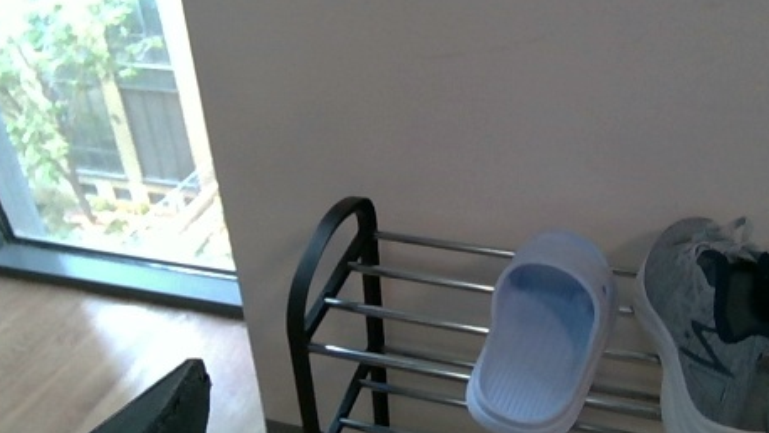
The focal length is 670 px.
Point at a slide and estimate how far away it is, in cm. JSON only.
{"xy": [541, 334], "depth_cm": 54.1}
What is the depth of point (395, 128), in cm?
66.9
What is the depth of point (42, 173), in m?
1.524
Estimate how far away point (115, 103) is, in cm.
136.6
